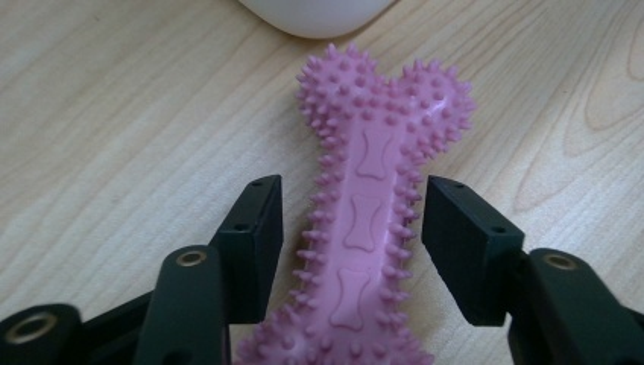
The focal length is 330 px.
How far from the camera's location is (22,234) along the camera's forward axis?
12.0cm

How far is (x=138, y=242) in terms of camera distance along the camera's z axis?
11.9 cm

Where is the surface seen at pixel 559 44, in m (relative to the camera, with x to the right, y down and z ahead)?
(0.099, -0.057, 0.135)

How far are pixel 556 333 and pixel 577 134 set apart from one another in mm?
107

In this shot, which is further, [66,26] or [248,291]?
[66,26]

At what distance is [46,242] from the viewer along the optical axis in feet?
0.391

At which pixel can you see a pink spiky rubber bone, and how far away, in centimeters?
(371, 152), 8.3 centimeters

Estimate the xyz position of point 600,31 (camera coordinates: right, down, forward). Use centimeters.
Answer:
(11.7, -6.3, 13.7)

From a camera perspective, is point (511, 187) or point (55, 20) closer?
point (511, 187)

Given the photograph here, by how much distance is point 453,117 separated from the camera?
8.8 cm

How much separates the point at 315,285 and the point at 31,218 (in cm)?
11.7

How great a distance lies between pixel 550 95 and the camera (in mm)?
130

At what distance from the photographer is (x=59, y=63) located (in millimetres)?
137

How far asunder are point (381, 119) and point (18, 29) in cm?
16.3

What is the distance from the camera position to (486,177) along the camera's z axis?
0.122m

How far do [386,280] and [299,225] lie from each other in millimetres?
49

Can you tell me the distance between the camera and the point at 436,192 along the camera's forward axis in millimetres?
87
